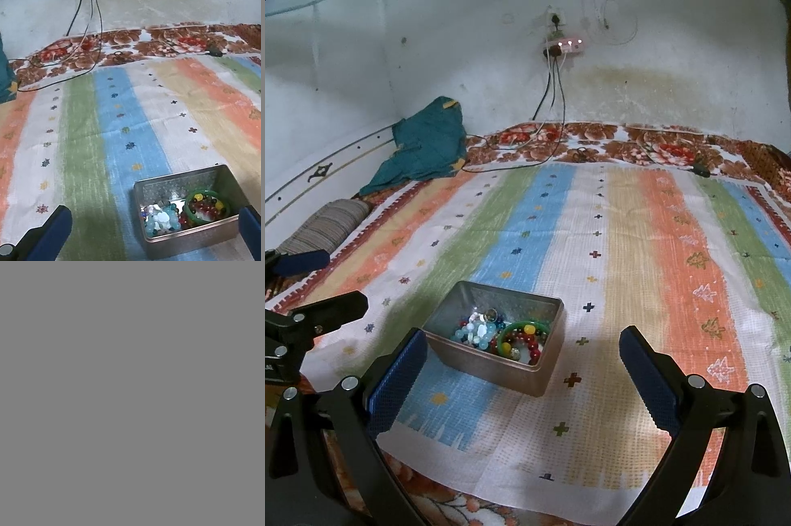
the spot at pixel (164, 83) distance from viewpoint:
641 mm
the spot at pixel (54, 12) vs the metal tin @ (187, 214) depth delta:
617 mm
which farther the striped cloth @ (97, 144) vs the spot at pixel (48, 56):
The spot at pixel (48, 56)
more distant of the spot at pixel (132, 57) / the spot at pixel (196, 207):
The spot at pixel (132, 57)
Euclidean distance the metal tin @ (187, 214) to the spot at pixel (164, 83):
459 mm
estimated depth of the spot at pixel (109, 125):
498 mm
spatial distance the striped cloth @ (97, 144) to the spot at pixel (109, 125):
69 mm
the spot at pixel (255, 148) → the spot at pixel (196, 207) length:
207 mm
